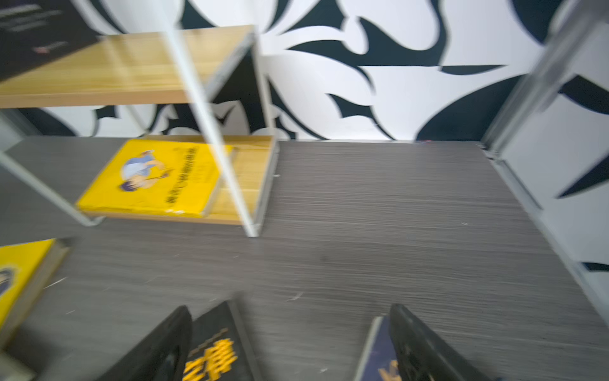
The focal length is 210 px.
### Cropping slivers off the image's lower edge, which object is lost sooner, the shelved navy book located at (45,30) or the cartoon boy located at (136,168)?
the cartoon boy

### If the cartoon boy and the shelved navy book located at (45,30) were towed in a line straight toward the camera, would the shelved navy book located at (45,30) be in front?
yes

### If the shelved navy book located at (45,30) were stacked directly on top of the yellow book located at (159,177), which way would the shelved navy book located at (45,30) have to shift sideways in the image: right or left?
right

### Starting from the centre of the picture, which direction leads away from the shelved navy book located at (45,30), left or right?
right

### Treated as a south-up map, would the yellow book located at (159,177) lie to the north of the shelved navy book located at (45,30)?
yes

